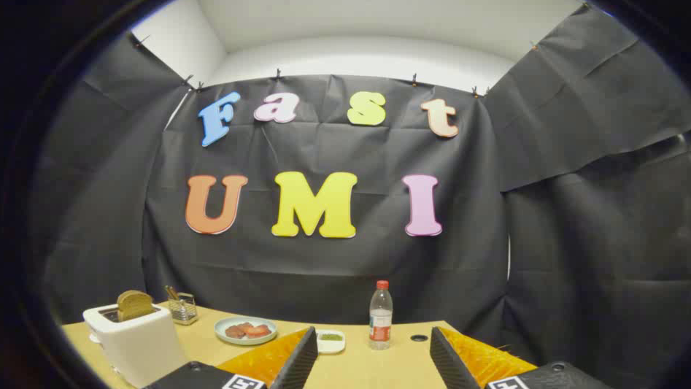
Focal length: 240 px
Question: For pixel (283, 147) and pixel (524, 214), how much farther from the camera is the first? Reply in plain English.
Answer: 30.2 centimeters behind.

Question: what is distance of pixel (366, 101) to the camera
Reply in plain English.
Answer: The camera is 115.5 centimeters from pixel (366, 101).

Question: Identify whichever of pixel (241, 303) and pixel (323, 348) lies farther from the camera. Reply in plain English.
Answer: Pixel (241, 303) is the more distant one.

Question: What distance is there between pixel (283, 147) and pixel (323, 348)? Reply in plain English.
Answer: It's about 95.5 centimeters.

Question: What distance separates pixel (417, 76) from pixel (366, 101)? Reply in plain English.
Answer: They're about 41.1 centimeters apart.

Question: Could you work out the distance between pixel (524, 214) and pixel (390, 127)? Reply in plain English.
Answer: Looks like 77.9 centimeters.

